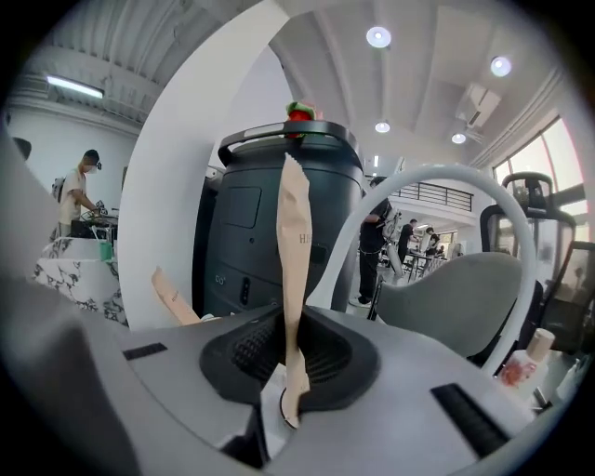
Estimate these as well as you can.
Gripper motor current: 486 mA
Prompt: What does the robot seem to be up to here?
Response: It seems to be picking up or moving slim paper-wrapped packets.

Prompt: I'd like to know the distance between pixel (389, 190) and the wrapped toothbrush near (294, 232). I need it in inches.
Response: 3.9 inches.

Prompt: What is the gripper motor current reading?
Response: The gripper motor current is 486 mA.

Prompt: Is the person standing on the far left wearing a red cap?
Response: No, the cap is black.

Prompt: i need the depth for the wrapped toothbrush near (294, 232)
I need it in inches.
Response: 3.7 inches.

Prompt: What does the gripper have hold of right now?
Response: It is holding a long, thin, tan paper packet with a jagged end.

